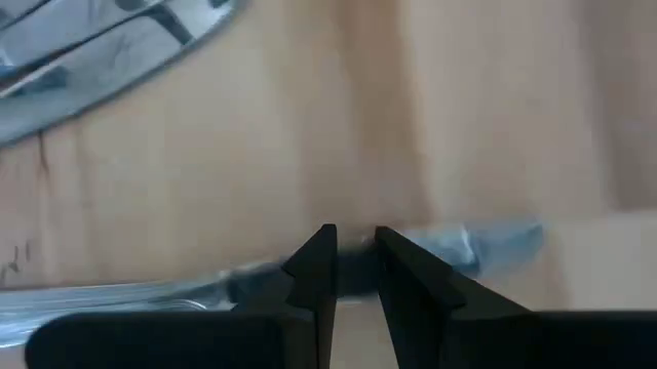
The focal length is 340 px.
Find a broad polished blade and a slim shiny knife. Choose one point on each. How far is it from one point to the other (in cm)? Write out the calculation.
Broad polished blade: pixel (110, 63), depth ≈ 11.6 cm
Slim shiny knife: pixel (83, 46), depth ≈ 11.6 cm
Gap across the image ≈ 1.1 cm
Depth gap = 11.6 - 11.6 = 0.0 cm
Total distance = √(gap across the image² + depth gap²) = √(1.1² + 0.0²) = 1.1 cm
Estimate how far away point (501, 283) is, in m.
0.121
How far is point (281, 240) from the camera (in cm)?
11.8
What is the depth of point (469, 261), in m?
0.120
